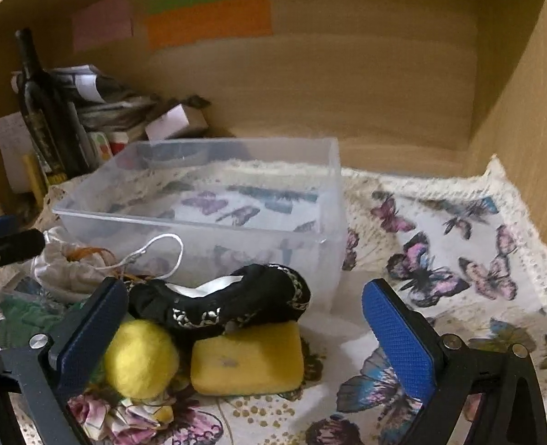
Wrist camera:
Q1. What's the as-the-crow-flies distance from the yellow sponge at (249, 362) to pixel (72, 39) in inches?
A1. 22.3 inches.

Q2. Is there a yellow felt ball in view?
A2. Yes.

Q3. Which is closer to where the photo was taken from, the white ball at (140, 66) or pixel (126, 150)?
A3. This image doesn't seem to have a white ball in it.

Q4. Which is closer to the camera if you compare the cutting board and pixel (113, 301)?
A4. I can't see the cutting board here.

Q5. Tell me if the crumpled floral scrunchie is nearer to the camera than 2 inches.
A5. No.

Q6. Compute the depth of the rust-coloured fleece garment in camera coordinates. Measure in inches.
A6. I don't see any rust-coloured fleece garment in this image.

